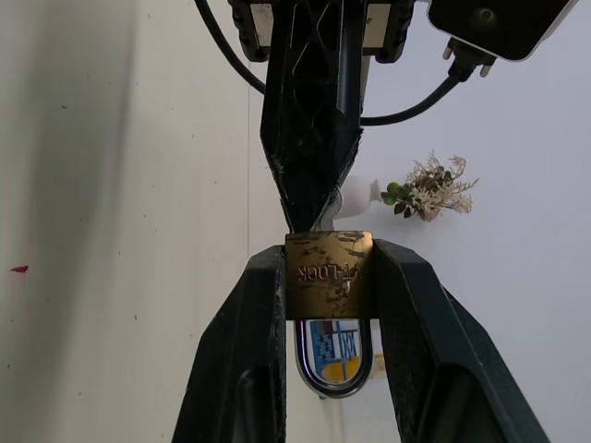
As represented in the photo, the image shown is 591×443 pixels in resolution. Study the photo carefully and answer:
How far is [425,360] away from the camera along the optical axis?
0.204 feet

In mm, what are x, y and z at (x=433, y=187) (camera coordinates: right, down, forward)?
(259, -61, 659)

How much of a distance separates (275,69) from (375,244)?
2.27 inches

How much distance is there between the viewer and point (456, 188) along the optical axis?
0.665 metres

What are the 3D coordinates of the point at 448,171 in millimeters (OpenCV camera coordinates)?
(287, -91, 661)

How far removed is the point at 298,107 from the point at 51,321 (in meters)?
0.139

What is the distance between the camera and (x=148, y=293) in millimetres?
215

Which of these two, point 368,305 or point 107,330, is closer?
point 368,305

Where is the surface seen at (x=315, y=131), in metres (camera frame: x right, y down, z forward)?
(0.007, -0.024, 0.099)

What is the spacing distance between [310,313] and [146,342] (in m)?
0.151

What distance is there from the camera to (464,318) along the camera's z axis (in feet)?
0.220

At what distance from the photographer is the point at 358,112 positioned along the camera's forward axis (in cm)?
10.3

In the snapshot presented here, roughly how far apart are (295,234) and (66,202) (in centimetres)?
12.9

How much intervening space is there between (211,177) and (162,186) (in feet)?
0.249

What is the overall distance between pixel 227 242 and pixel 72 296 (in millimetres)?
172

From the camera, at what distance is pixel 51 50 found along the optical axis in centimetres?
17.1

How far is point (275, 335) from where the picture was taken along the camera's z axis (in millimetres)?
65

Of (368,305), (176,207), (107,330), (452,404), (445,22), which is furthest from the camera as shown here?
(176,207)

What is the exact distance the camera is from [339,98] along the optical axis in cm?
9.9

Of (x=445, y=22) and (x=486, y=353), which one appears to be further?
(x=445, y=22)

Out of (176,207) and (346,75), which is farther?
(176,207)

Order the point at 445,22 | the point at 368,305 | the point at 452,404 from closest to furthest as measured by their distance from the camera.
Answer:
the point at 452,404 < the point at 368,305 < the point at 445,22

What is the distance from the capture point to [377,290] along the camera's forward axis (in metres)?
0.094
